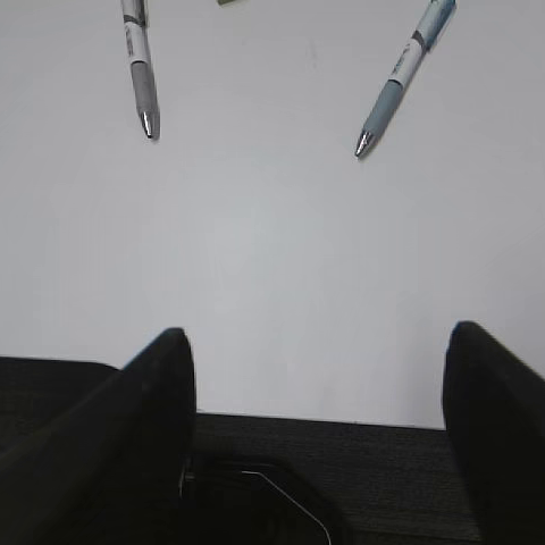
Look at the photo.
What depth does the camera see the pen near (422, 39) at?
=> ~35.8 centimeters
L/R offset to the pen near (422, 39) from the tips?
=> Right: 7.1 centimeters
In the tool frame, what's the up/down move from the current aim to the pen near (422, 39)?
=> Up: 4.9 centimeters
